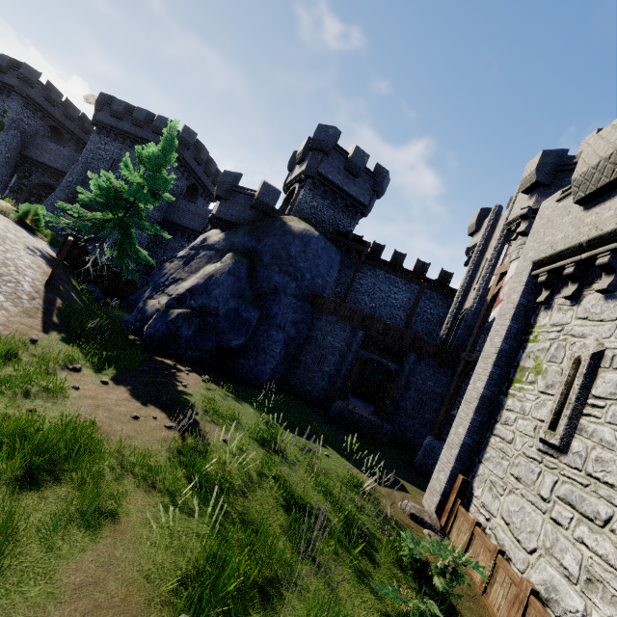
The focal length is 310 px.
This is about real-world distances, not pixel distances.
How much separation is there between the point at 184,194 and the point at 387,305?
95.2 feet

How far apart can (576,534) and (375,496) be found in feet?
15.0

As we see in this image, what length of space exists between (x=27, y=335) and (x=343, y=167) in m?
20.6

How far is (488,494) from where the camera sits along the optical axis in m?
7.84

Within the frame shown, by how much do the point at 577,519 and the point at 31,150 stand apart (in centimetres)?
5312

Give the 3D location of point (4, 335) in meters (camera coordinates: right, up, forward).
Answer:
(-8.08, -0.70, 8.20)

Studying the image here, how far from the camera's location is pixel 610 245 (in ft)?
22.3

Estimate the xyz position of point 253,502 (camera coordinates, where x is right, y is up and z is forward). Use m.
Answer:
(-1.13, -3.94, 6.26)

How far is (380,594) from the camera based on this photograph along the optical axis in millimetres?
5336

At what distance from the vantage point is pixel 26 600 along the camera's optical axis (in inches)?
123

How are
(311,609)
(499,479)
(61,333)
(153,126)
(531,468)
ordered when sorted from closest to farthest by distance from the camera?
1. (311,609)
2. (531,468)
3. (499,479)
4. (61,333)
5. (153,126)

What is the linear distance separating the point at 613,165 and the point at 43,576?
486 inches

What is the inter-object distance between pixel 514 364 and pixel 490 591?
5.50m

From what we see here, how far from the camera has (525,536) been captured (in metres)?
6.27

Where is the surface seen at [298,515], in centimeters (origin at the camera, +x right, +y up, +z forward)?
(-20, -412, 614)

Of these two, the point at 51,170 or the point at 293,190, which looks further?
the point at 51,170

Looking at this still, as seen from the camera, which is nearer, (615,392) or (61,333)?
(615,392)

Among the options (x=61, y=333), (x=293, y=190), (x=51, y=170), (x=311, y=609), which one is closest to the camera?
(x=311, y=609)

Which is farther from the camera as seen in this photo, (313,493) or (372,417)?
(372,417)

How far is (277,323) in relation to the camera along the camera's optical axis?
16641 mm

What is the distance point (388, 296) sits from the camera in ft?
80.7

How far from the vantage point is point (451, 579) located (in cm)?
537

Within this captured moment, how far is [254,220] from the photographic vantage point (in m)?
20.5
